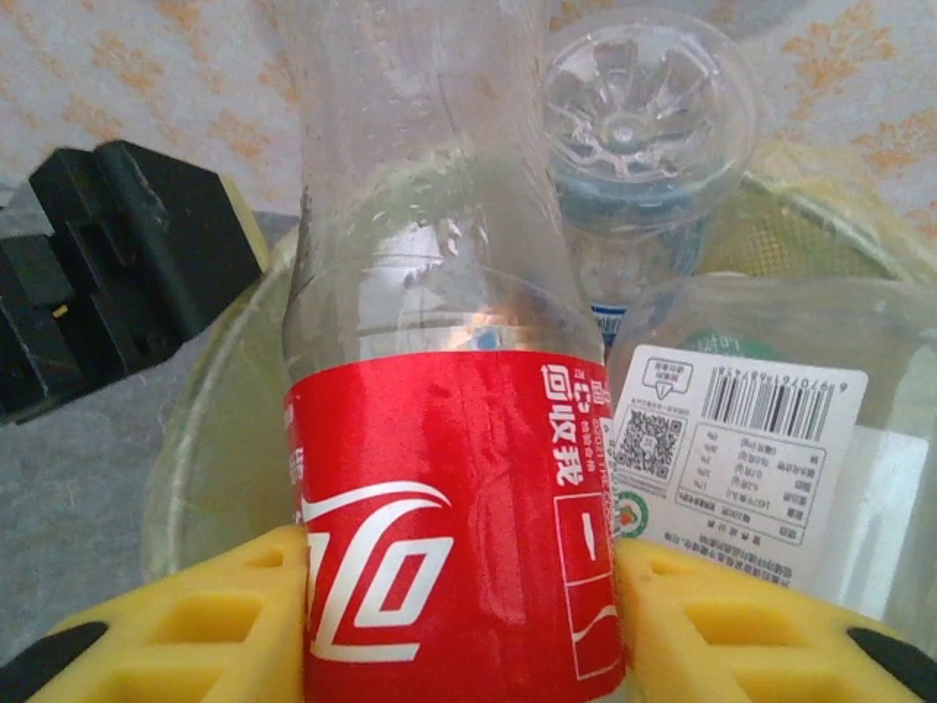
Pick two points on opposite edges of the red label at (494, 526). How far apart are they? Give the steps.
True span ≈ 4.3 cm
Opposite edges: (309, 535), (608, 522)
Span in pixels = √((608 − 309)² + (535 − 522)²) = 299 px
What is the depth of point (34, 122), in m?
0.53
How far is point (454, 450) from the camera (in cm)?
7.6
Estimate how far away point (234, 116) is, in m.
0.47
